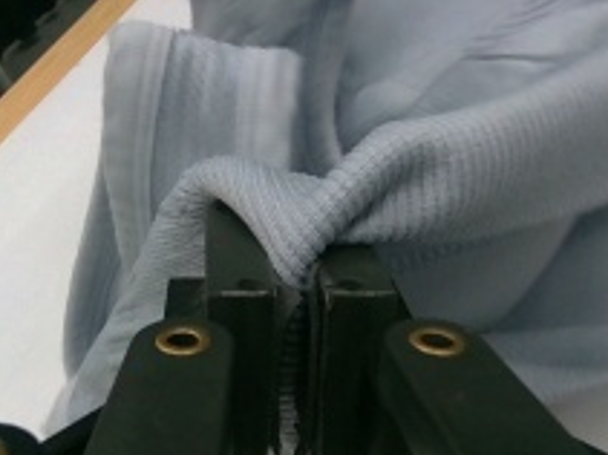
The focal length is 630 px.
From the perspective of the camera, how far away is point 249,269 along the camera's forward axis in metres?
0.089

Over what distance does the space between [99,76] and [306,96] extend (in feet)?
1.148

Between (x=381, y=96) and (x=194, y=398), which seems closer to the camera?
(x=194, y=398)

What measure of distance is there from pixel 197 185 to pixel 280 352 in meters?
0.038

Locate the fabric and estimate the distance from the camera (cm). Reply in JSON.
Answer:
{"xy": [298, 211], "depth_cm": 9.9}

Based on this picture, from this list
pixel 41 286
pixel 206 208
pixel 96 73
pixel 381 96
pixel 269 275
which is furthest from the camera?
pixel 96 73

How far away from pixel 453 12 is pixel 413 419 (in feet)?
0.389

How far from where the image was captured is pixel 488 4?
0.159m

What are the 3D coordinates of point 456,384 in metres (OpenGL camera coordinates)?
(0.017, -0.017, -0.070)

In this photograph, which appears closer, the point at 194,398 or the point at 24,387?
the point at 194,398

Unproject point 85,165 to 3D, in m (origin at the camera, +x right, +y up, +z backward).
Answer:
(-0.135, 0.038, -0.374)

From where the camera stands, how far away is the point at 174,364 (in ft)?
0.232

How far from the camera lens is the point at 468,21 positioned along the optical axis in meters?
0.158

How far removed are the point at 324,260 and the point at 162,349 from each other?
0.031 metres

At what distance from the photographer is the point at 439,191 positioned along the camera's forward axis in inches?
4.16

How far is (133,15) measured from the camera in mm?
501

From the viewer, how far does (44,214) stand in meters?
0.352

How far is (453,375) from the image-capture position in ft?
0.236
